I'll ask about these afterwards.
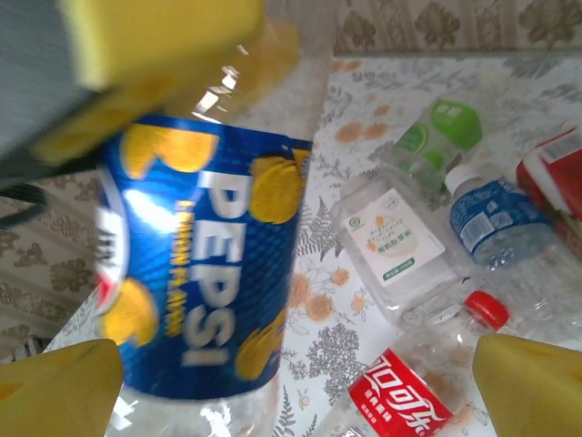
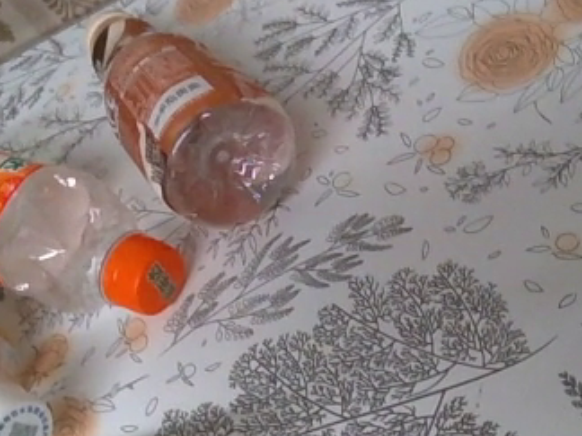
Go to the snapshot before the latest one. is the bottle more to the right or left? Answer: right
